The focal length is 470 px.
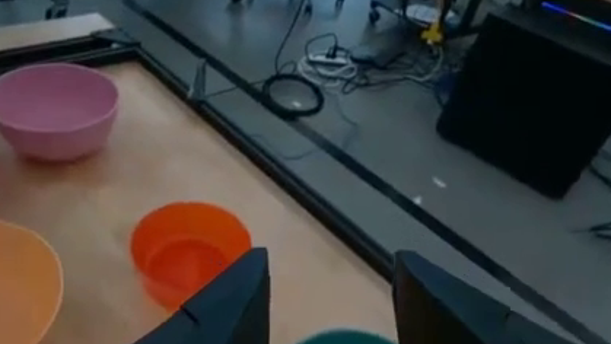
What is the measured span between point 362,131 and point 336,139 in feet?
0.504

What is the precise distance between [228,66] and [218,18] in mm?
585

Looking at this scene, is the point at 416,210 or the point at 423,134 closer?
the point at 416,210

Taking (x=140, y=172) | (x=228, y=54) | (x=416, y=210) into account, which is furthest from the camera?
(x=228, y=54)

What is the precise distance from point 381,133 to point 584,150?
801mm

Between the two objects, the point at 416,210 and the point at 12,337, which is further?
the point at 416,210

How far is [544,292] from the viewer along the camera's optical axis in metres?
1.635

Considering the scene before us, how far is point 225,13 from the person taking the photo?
2.886 m

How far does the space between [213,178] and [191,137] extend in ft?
0.293

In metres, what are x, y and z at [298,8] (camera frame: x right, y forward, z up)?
(-0.053, 3.153, 1.073)

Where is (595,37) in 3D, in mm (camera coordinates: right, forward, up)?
(1156, 1966, 537)

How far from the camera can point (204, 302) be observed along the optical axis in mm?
77

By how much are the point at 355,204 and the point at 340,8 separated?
194.4 cm

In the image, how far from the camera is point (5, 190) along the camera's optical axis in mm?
523

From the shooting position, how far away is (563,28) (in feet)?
6.466

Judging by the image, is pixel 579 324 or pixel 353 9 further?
pixel 353 9

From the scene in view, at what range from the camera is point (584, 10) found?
2.159 m

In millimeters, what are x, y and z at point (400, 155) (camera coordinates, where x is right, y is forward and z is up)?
(405, 2076, 70)

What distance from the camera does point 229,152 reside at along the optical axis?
0.659m

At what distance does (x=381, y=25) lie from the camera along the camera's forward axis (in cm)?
316.8

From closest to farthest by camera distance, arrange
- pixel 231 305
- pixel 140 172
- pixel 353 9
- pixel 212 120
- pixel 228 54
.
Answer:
pixel 231 305 → pixel 140 172 → pixel 212 120 → pixel 228 54 → pixel 353 9

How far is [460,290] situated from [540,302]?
1.741m

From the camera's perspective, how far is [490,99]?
81.64 inches
